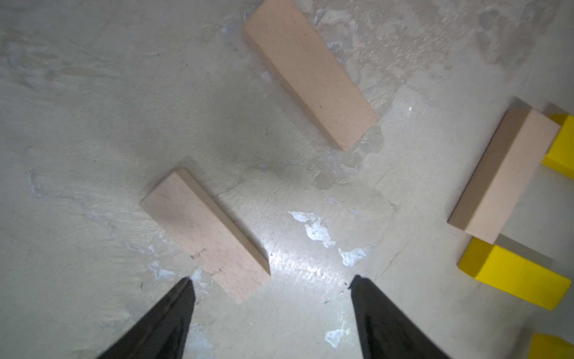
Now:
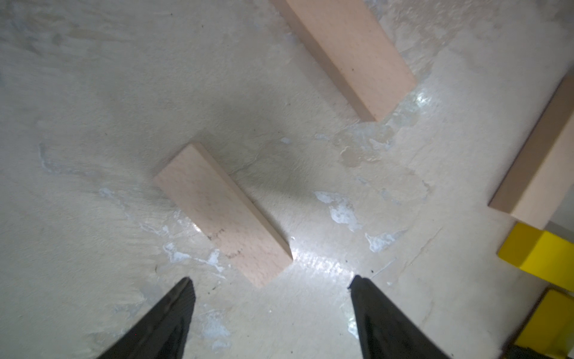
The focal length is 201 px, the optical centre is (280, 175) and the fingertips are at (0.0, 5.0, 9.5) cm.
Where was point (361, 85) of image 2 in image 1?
[329, 120]
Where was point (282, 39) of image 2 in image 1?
[259, 76]
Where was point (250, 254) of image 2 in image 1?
[230, 271]
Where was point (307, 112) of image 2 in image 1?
[283, 140]
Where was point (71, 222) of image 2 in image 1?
[59, 243]
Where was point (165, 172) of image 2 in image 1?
[150, 198]
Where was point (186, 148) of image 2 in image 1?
[171, 175]
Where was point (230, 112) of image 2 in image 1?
[213, 141]
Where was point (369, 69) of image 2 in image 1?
[335, 106]
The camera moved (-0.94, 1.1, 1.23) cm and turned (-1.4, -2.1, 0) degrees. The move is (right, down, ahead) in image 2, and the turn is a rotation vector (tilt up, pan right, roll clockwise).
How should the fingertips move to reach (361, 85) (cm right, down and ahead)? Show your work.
Match in image 1: (329, 120)
Lens distortion: small
Without the rotation = (329, 120) rotated by (1.4, 2.1, 0) degrees = (337, 114)
Parallax in y = 114 - 85 = 29 px
Pixels from centre = 114 - 175 = -61 px
Depth = (focal length * move down - pixels from centre * move ahead) / parallax = (201 * 1.1 - (-61) * 1.23) / 29 = (221.1 - (-75.03)) / 29 = 296.13 / 29 = 10.2 cm
Right of the camera ~ 4.1 cm
Down from the camera ~ -4.2 cm
From the fingertips = (right, down, depth) - fingertips = (4.1, -4.2, 10.2) - (0.0, 5.0, 9.5) = (4.1, -9.2, 0.7) cm
Between the fingers? no
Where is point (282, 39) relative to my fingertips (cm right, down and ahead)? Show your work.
Match in image 1: (259, 76)
Lens distortion: small
Without the rotation = (259, 76) rotated by (1.4, 2.1, 0) degrees = (266, 70)
Parallax in y = 70 - 39 = 31 px
Pixels from centre = 70 - 175 = -105 px
Depth = (focal length * move down - pixels from centre * move ahead) / parallax = (201 * 1.1 - (-105) * 1.23) / 31 = (221.1 - (-129.15)) / 31 = 350.25 / 31 = 11.3 cm
Right of the camera ~ 0.1 cm
Down from the camera ~ -7.2 cm
From the fingertips = (right, down, depth) - fingertips = (0.1, -7.2, 11.3) - (0.0, 5.0, 9.5) = (0.1, -12.2, 1.8) cm
Between the fingers? no
